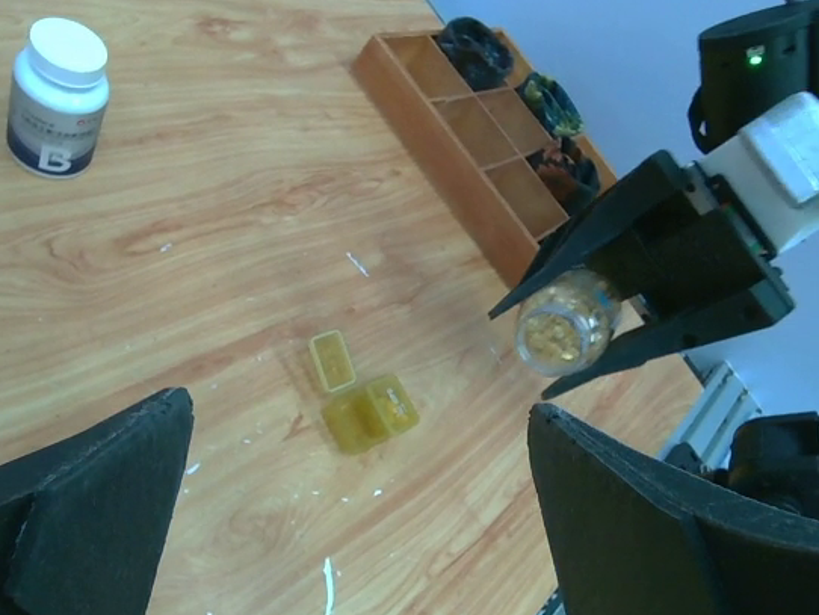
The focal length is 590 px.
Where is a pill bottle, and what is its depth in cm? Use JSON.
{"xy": [59, 86], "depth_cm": 32.3}
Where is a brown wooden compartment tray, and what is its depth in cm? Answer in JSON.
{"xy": [487, 186], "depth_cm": 55.7}
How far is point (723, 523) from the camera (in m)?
0.072
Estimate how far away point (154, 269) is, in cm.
38.6
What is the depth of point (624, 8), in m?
0.707
